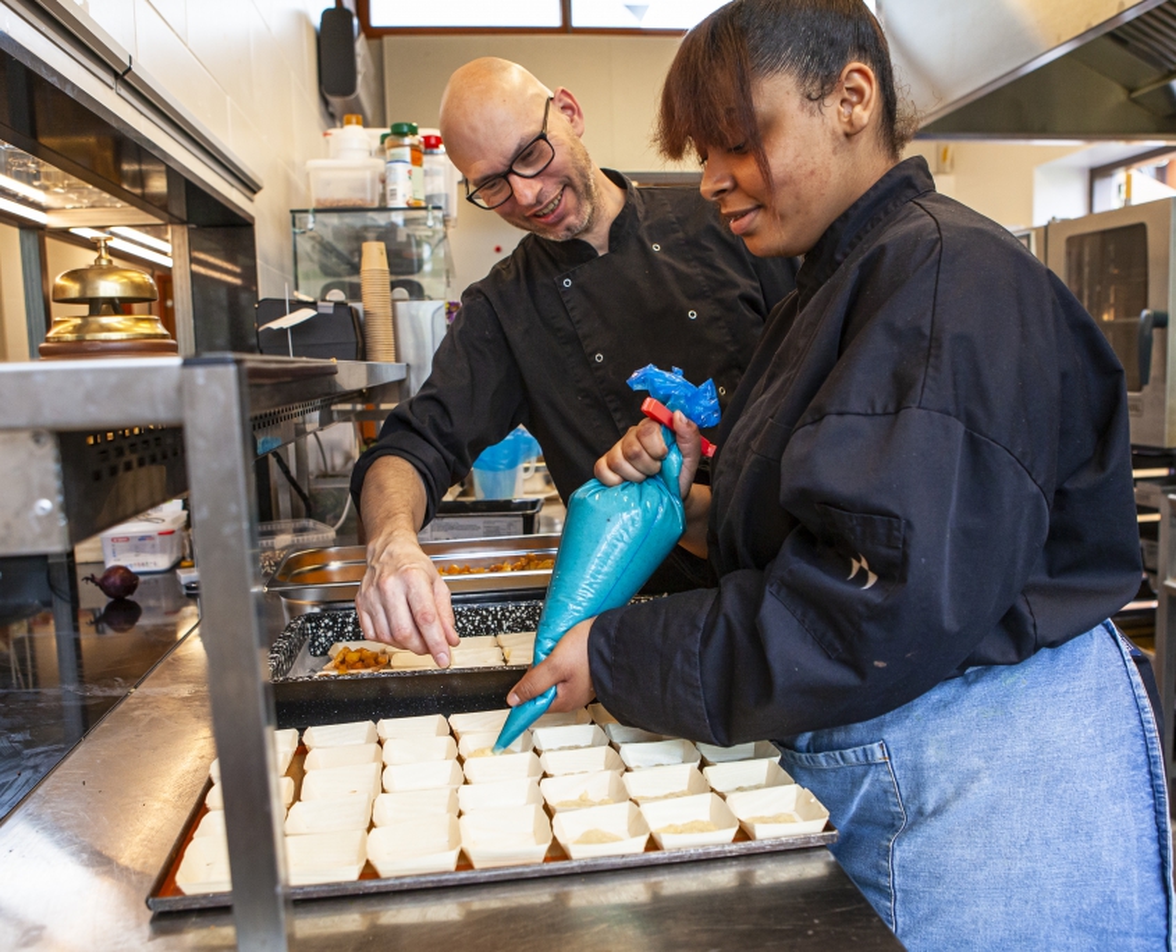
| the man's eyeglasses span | 0.6 feet |
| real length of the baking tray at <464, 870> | 1.8 feet |
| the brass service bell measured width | 0.4 feet |
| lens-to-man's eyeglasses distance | 5.9 feet |
